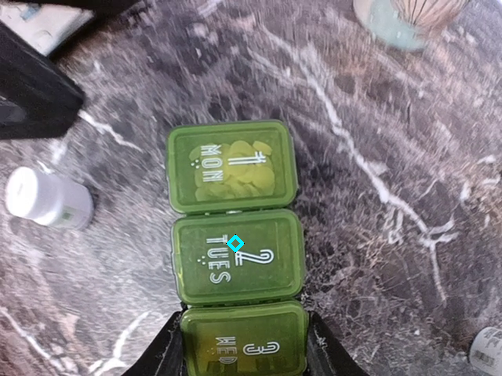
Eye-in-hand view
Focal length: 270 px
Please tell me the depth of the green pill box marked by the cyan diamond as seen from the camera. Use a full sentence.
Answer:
By my estimate, the green pill box marked by the cyan diamond is 79mm from the camera.
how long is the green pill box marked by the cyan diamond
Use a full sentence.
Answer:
Lengthwise, the green pill box marked by the cyan diamond comes in at around 41mm.
